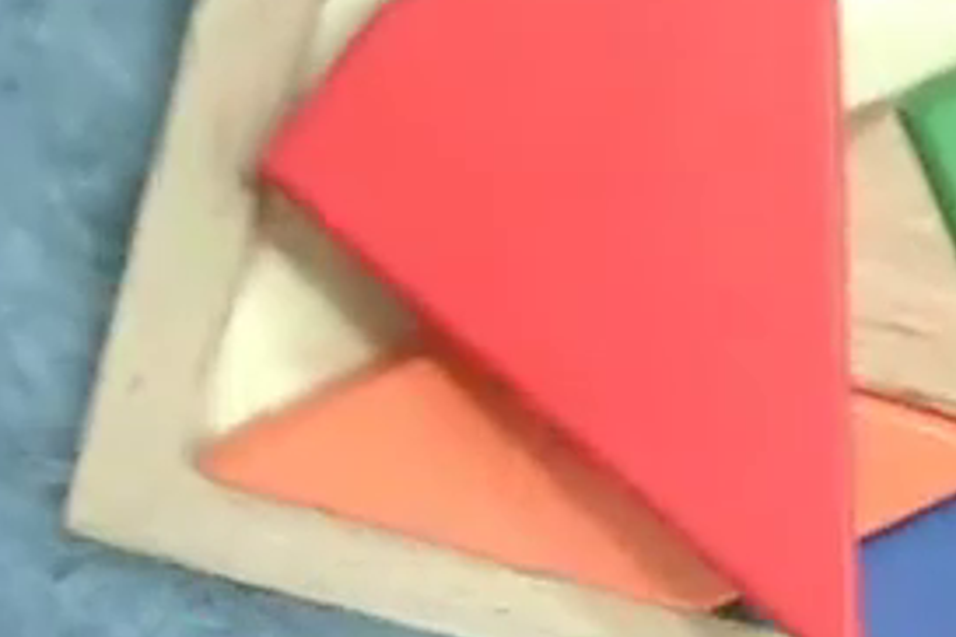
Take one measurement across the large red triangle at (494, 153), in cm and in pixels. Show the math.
True span ≈ 5.2 cm
Endpoints: (263, 162), (844, 141)
Span in pixels = sqrt((844 - 263)^2 + (162 - 141)^2) = 581 px
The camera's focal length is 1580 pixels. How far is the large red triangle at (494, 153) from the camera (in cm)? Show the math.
Distance from the camera = focal length * true span / span in pixels = 1580 * 5.2 / 581 = 14.1 cm
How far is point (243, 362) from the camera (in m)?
0.150
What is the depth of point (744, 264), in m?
0.143
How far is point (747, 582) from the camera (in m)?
0.150
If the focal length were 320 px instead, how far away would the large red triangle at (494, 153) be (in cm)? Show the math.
Distance from the camera = focal length * true span / span in pixels = 320 * 5.2 / 581 = 2.9 cm
